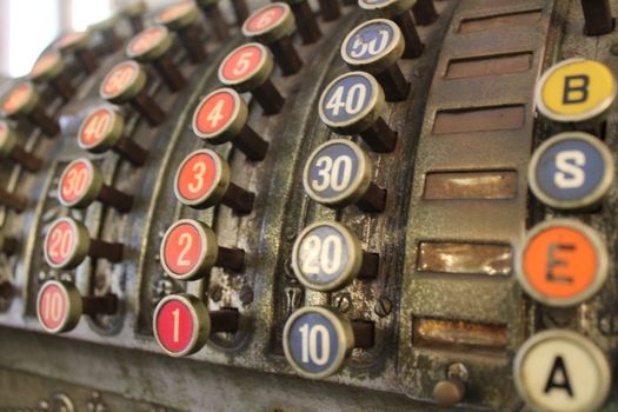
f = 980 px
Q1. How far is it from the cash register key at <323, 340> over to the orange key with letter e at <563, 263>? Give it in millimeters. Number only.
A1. 63

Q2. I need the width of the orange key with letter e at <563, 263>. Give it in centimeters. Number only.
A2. 2.1

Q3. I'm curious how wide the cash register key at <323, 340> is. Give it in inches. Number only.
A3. 0.7

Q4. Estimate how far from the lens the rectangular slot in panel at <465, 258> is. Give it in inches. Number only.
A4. 9.6

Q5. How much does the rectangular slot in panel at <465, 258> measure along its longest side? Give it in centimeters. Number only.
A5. 2.4

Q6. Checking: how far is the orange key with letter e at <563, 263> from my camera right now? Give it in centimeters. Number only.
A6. 21.9

